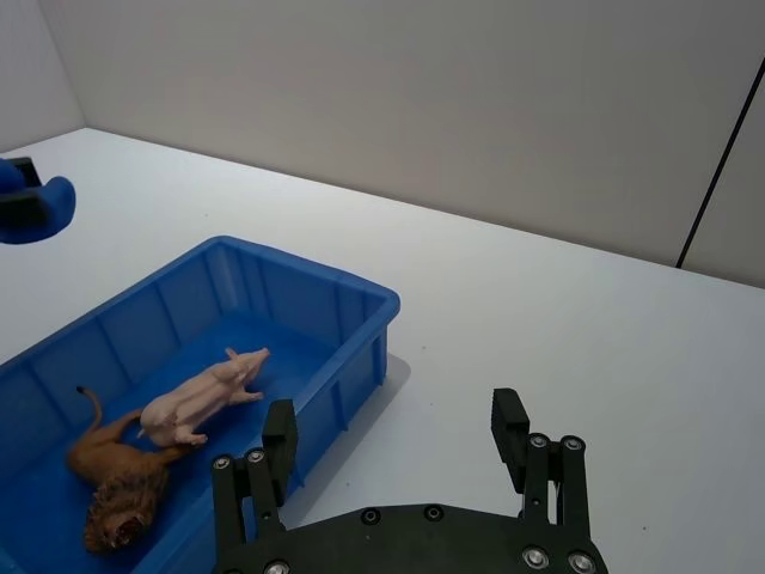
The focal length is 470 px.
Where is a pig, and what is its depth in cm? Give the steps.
Pixel: (171, 417)
Edges: (152, 440), (263, 363)
Size in pixels = √((263 − 152)² + (440 − 363)²) = 135 px
Physical size ≈ 8.4 cm
Depth = focal length × physical size ÷ size in pixels = 470 × 8.4 ÷ 135 = 29.2 cm
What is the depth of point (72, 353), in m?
0.303
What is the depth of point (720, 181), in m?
0.403
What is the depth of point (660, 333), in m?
0.385
